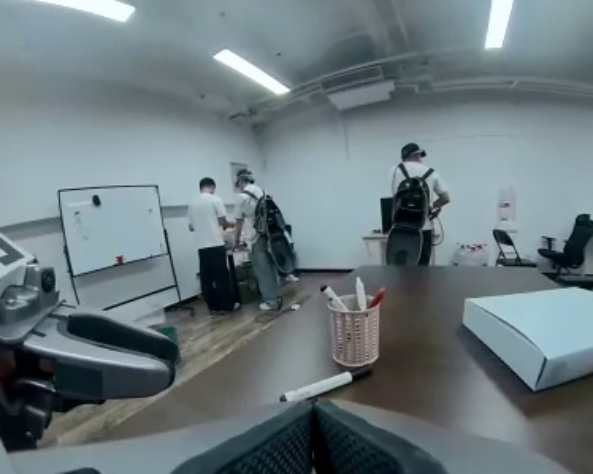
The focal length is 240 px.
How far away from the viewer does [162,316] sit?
8.964 feet

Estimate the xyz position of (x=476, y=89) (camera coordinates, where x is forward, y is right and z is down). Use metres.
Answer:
(2.939, 2.661, -2.403)

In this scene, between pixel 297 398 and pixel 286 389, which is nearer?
pixel 297 398

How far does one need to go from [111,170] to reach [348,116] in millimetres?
3721

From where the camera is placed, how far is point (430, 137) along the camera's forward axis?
3396 mm

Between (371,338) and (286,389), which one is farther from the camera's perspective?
(371,338)

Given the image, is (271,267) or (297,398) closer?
(297,398)

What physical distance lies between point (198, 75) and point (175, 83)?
1.202 feet

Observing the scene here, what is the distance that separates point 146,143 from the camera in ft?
10.029

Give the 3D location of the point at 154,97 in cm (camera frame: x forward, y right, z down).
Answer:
(315.7, -207.5, -210.4)

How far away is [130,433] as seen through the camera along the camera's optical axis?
0.229m

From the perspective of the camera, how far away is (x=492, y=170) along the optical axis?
291.2cm

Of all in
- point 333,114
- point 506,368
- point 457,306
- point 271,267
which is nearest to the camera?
point 506,368

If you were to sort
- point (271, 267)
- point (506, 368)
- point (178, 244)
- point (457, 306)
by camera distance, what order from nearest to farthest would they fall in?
point (506, 368) < point (457, 306) < point (271, 267) < point (178, 244)

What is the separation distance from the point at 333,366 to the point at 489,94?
448.8 centimetres

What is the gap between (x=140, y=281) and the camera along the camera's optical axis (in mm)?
2764

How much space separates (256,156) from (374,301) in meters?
5.042

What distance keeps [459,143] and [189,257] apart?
441.0 cm

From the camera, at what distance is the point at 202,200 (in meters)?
2.855

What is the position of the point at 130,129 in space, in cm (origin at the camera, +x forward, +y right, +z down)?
(286.8, -220.4, -150.6)

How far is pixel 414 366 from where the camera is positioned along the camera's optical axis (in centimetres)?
31.7

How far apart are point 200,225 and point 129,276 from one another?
1103 mm

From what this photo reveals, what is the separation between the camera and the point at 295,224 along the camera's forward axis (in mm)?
4797
